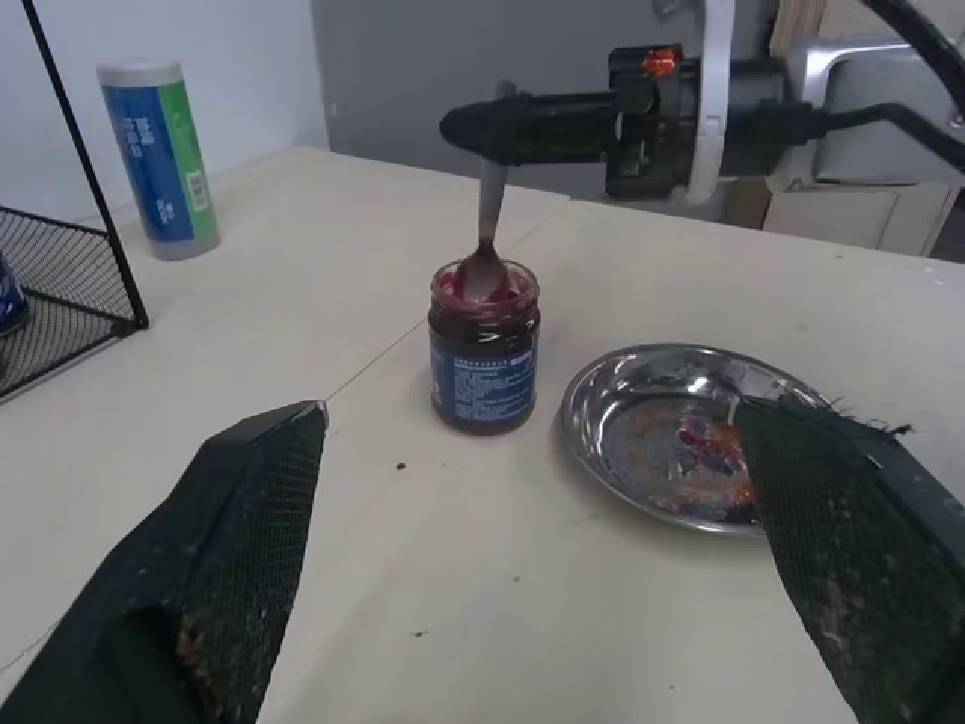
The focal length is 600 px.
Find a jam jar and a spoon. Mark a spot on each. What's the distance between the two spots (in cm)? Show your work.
Jam jar: pixel (484, 346), depth ≈ 28.4 cm
Spoon: pixel (480, 275), depth ≈ 29.0 cm
Offset across the image ≈ 3.5 cm
Depth offset = 29.0 - 28.4 = 0.6 cm
Straight-line distance = √(offset across the image² + depth offset²) = √(3.5² + 0.6²) = 3.6 cm
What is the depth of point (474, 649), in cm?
22.1
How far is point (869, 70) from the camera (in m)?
0.203
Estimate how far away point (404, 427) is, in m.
0.326
